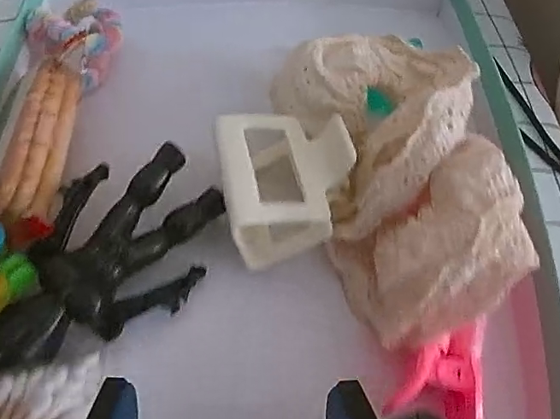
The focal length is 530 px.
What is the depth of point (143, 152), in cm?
22.2
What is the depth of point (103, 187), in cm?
21.6
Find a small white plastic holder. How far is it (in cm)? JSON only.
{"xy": [276, 173], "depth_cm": 17.7}
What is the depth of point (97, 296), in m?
0.171
